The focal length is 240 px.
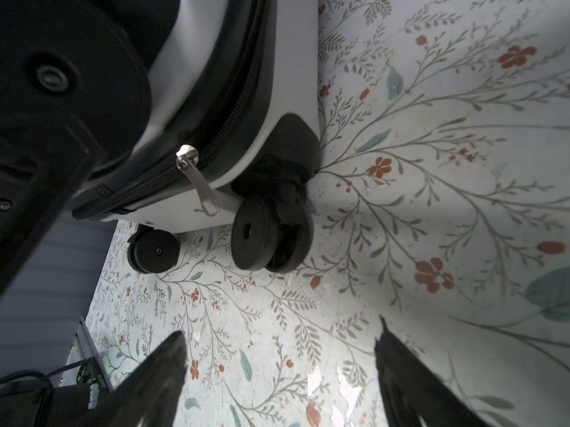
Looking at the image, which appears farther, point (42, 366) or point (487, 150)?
point (42, 366)

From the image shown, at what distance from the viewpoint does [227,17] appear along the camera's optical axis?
11.4 centimetres

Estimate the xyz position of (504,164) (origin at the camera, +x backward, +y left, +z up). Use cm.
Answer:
(-12.9, -11.7, 2.5)

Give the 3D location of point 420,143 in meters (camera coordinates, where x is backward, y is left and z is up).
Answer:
(-0.161, -0.091, 0.044)

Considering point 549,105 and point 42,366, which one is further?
point 42,366

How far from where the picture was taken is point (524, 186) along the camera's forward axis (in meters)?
0.122

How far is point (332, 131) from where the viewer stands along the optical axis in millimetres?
216

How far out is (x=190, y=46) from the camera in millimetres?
106

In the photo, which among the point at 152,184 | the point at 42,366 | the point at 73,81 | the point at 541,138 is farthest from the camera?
the point at 42,366

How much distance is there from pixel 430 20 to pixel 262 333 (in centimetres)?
26.9

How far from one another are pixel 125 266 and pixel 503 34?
0.620 meters

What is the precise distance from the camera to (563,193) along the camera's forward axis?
0.369ft

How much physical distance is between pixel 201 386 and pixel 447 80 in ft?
1.067

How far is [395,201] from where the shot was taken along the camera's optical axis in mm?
162

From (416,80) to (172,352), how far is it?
212 mm

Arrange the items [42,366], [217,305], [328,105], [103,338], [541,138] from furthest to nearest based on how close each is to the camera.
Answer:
[42,366] > [103,338] > [217,305] > [328,105] > [541,138]

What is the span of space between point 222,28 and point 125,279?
20.22 inches

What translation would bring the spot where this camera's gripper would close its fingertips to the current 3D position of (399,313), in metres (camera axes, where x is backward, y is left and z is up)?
(-0.049, -0.070, -0.007)

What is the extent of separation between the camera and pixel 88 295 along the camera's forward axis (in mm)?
645

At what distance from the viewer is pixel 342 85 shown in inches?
8.78

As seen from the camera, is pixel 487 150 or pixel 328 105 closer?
pixel 487 150

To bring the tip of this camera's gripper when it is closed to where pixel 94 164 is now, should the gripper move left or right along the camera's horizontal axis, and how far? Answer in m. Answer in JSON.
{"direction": "left", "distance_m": 0.064}

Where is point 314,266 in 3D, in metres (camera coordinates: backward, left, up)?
(-0.193, -0.023, -0.039)

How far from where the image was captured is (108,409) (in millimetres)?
61

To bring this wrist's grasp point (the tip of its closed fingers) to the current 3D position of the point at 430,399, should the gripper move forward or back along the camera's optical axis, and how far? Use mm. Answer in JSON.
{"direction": "back", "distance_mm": 33}

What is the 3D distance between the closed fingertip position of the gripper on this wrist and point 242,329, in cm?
14.7

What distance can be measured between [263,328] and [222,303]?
65 mm
